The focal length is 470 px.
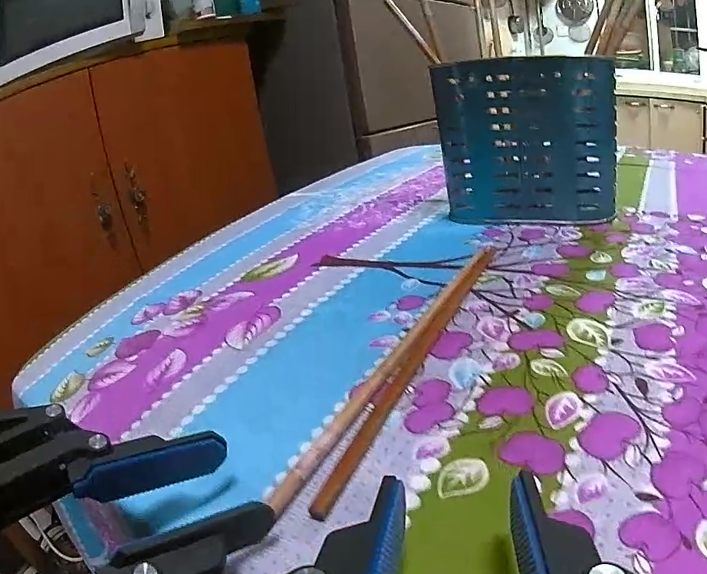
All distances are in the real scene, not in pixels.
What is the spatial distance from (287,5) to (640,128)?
8.433ft

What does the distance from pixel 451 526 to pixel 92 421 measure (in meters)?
0.23

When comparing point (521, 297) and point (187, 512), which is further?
point (521, 297)

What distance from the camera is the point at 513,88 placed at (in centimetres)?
32.9

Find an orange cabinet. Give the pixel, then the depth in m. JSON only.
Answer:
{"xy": [96, 177], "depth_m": 0.830}

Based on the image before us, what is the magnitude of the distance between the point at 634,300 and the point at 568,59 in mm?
193

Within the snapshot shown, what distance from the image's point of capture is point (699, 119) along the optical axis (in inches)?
89.89

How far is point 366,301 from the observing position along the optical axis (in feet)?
0.99

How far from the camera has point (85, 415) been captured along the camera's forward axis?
0.880 feet

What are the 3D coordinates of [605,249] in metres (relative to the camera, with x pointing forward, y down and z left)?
(0.302, -0.033, -0.177)

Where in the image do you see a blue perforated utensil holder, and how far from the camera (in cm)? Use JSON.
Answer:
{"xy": [524, 139], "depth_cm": 34.3}

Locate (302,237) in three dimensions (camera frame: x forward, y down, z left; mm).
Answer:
(473, -51, 52)

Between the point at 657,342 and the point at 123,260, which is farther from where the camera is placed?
the point at 123,260

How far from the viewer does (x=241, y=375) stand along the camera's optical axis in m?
0.26

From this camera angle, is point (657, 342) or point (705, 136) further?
point (705, 136)

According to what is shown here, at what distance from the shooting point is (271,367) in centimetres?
25.7

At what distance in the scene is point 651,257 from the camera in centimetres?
27.8

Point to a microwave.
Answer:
(65,13)

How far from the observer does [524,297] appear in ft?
0.85
